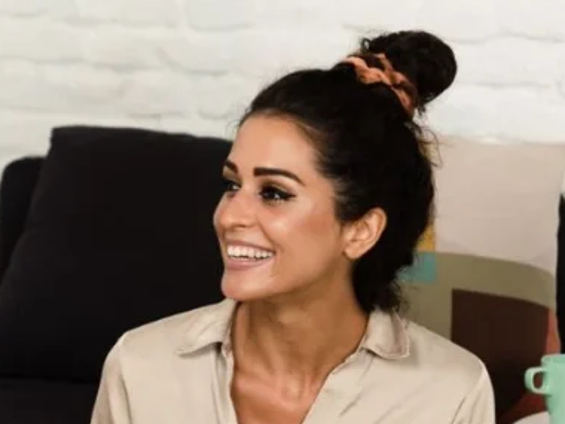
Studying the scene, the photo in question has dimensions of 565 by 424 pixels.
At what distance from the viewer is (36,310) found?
2.99 meters

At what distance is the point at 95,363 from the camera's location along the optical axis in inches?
117

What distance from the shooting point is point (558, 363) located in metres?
2.49

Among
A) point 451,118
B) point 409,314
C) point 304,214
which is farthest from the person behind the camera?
point 451,118

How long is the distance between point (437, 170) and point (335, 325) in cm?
92

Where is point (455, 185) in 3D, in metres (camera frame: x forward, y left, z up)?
(2.92, -0.27, 0.04)

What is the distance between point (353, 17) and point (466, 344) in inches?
31.9

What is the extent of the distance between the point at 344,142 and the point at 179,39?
153cm

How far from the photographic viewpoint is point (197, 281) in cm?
290

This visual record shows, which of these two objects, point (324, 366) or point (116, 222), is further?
point (116, 222)

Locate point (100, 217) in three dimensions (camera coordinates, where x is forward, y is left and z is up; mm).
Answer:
(3006, 293, -10)

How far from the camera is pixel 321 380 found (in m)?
2.09

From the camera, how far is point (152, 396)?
2080 millimetres

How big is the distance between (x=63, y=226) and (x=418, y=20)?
0.74m

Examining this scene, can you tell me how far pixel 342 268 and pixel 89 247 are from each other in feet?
3.22

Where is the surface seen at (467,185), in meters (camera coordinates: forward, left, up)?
(2.91, -0.29, 0.04)

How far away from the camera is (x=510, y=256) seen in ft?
9.36

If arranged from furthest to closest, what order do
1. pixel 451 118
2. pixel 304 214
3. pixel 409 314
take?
1. pixel 451 118
2. pixel 409 314
3. pixel 304 214

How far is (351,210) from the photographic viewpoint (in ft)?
6.69

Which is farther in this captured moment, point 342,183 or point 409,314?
point 409,314

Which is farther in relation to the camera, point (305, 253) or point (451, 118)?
point (451, 118)

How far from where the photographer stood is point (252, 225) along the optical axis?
199 centimetres

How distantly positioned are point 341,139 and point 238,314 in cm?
25
